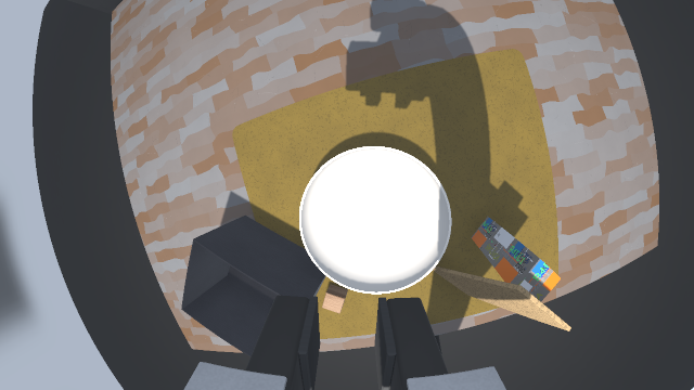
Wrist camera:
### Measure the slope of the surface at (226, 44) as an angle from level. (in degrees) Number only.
0

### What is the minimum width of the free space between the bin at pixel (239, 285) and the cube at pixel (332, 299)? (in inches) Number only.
0.5

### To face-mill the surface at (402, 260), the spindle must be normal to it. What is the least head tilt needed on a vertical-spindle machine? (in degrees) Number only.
40

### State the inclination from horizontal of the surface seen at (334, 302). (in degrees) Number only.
1

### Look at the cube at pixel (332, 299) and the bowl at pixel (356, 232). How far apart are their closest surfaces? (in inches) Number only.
1.7

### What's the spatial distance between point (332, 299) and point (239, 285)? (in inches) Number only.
7.8

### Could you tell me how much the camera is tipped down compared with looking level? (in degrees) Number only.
76

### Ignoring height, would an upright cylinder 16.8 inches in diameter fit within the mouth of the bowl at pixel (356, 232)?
no

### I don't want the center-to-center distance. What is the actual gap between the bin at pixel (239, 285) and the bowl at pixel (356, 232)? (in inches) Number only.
0.3

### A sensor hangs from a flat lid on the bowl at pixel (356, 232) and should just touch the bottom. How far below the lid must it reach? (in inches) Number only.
2.1

